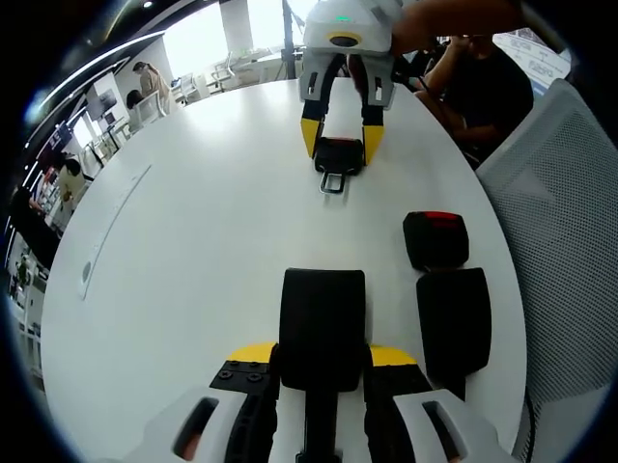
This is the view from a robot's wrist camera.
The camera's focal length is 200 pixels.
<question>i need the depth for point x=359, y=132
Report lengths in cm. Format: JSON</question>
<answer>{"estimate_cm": 25.3}</answer>
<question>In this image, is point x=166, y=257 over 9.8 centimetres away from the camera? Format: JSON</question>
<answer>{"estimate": true}</answer>
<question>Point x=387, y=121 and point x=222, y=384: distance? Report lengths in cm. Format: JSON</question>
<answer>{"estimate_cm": 36.6}</answer>
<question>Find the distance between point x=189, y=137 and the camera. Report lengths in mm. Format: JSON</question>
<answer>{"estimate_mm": 310}</answer>
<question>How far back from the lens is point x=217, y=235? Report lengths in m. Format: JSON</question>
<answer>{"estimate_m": 0.175}</answer>
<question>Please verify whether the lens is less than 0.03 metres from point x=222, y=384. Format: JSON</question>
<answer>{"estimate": false}</answer>
